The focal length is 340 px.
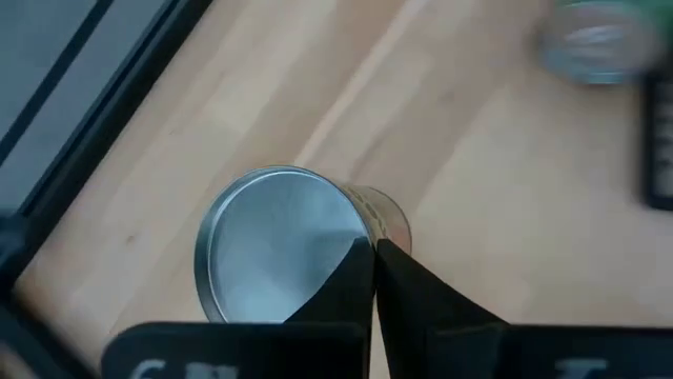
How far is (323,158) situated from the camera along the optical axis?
257mm

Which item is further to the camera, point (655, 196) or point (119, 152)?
point (119, 152)

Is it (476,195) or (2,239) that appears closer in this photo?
(476,195)

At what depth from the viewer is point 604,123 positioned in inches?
9.07

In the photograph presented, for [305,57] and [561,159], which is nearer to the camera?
[561,159]

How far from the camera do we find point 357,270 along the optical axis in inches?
3.19

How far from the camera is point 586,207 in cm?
22.4

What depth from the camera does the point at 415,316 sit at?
6.3cm

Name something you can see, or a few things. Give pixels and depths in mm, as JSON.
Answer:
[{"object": "orange-labelled can", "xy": [280, 244], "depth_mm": 121}]

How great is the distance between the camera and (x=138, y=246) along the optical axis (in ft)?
0.881

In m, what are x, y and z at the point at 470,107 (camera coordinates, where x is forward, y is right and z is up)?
(0.246, 0.095, 0.062)

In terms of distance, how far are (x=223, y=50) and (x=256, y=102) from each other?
5.7cm

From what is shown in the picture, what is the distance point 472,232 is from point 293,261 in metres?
0.157

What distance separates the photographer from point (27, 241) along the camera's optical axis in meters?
0.274

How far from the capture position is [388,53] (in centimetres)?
26.1

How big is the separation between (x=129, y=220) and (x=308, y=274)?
223 millimetres

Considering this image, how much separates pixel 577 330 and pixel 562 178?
233mm

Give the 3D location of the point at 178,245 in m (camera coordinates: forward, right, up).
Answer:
(0.264, -0.126, -0.041)
